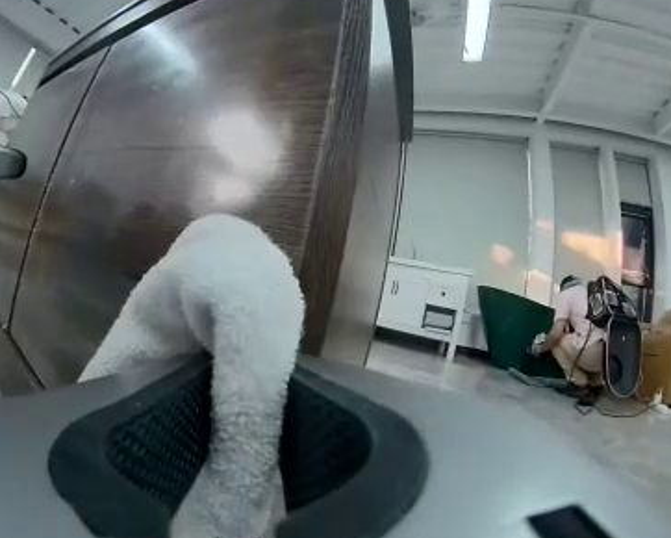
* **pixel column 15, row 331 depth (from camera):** 20.1 cm
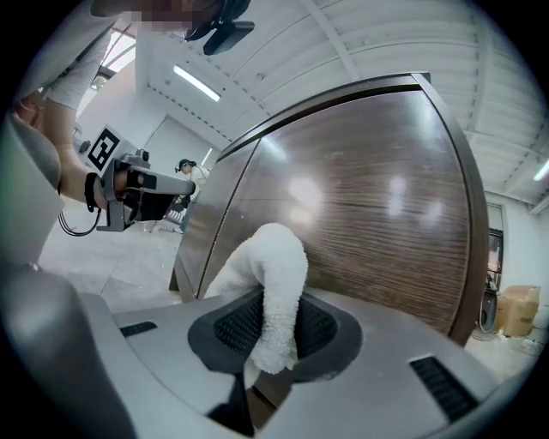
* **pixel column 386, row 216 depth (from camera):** 9.5 cm
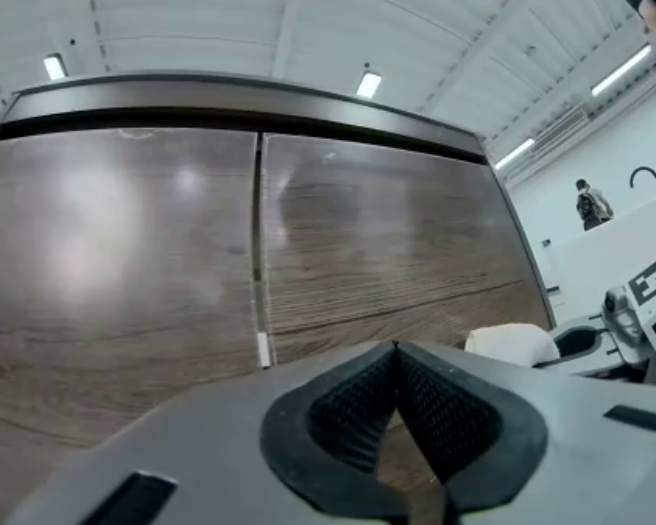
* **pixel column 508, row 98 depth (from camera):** 224.5 cm
